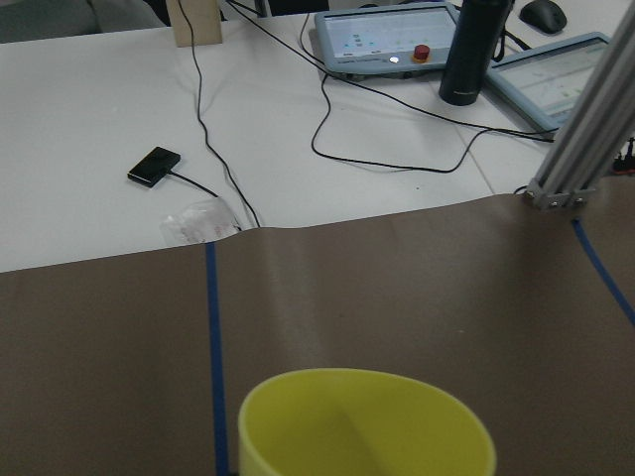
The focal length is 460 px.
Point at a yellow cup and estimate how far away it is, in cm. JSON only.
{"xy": [316, 421], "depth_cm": 16.7}
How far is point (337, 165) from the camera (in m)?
0.623
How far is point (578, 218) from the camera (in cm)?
50.9
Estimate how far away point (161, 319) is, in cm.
44.9
